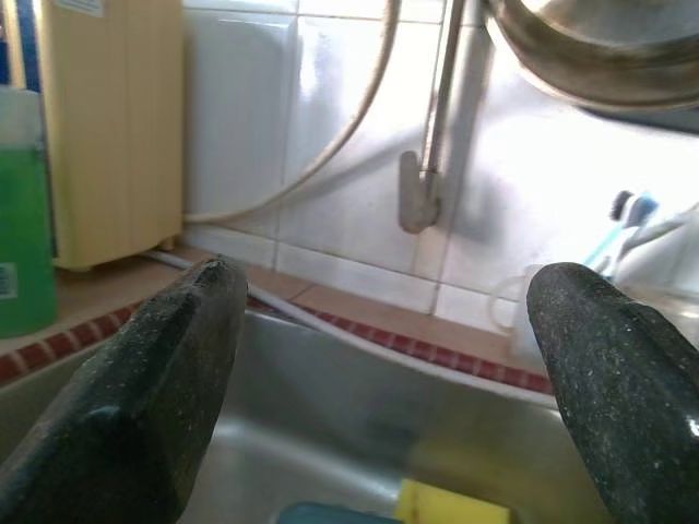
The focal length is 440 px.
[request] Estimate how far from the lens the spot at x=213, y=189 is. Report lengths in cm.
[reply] 51.1 centimeters.
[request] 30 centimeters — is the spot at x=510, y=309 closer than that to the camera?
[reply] No.
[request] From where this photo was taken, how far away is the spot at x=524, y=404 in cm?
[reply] 34.0 centimeters.
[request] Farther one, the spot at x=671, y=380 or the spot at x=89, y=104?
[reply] The spot at x=89, y=104.
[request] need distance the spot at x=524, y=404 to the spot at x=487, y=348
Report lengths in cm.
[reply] 6.7 centimeters.
